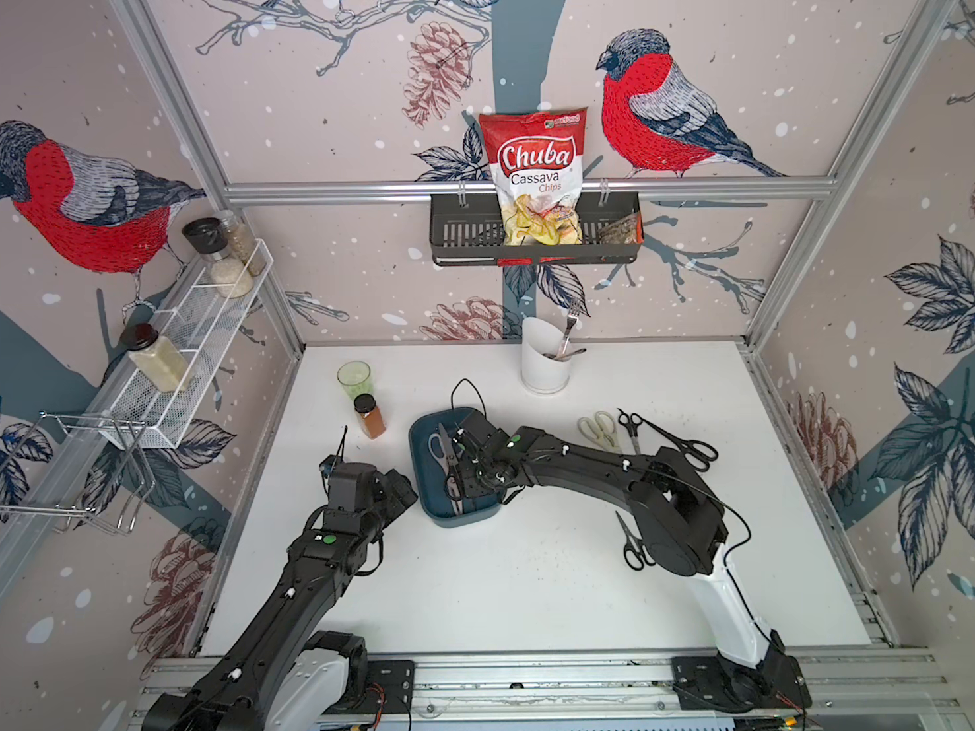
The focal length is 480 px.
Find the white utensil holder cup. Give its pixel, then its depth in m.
(545, 368), 1.060 m
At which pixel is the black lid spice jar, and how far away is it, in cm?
(210, 236), 78.8 cm
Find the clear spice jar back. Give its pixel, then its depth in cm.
(239, 242), 86.0 cm
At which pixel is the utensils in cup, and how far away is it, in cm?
(573, 306), 121.8 cm
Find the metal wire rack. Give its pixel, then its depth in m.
(76, 466), 0.597 m
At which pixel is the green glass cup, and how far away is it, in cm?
(355, 376), 111.5 cm
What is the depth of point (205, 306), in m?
0.861
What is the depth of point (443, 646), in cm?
80.1
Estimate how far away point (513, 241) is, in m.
0.889
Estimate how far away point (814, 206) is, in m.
0.981
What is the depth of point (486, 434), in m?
0.756
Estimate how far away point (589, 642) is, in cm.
80.1
